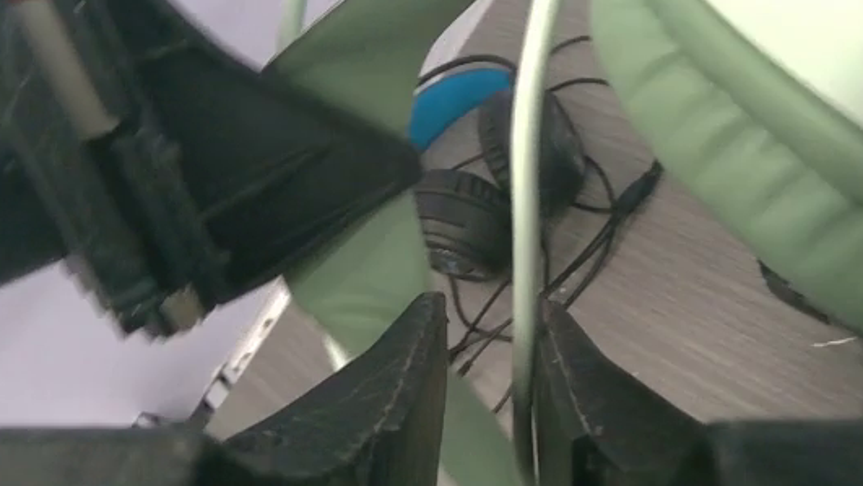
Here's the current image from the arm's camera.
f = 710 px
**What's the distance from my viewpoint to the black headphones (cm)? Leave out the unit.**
49.6

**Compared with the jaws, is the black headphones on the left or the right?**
left

